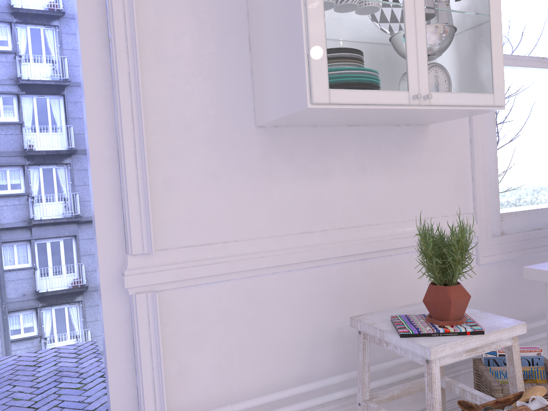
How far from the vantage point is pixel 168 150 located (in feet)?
5.21

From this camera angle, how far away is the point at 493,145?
2.29 m

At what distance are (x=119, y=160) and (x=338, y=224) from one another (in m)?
0.86

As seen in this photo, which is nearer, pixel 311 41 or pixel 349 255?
pixel 311 41

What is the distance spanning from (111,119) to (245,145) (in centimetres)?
46

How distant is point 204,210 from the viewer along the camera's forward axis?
5.39ft

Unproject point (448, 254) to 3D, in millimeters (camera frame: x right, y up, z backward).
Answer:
(531, -149, -1446)

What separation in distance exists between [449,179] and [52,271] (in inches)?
149

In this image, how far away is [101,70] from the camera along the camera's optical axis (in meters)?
1.54

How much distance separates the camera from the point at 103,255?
155 cm

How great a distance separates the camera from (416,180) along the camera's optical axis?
205 centimetres

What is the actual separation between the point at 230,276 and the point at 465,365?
124 cm

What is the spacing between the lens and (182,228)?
1.61m

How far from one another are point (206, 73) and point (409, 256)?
3.69ft

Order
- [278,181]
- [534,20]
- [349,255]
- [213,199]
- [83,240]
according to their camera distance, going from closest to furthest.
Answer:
[213,199], [278,181], [349,255], [534,20], [83,240]

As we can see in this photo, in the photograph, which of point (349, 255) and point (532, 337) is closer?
point (349, 255)

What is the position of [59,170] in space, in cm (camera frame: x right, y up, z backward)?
(-203, 33, -449)

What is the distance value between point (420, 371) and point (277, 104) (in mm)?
1264

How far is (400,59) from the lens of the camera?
1502mm

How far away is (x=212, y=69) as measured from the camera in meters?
1.65

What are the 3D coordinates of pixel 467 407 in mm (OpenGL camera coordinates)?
(560, -585, -1375)

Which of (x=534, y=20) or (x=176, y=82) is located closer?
(x=176, y=82)

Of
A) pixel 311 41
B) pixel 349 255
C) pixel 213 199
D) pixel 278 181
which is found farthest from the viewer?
pixel 349 255
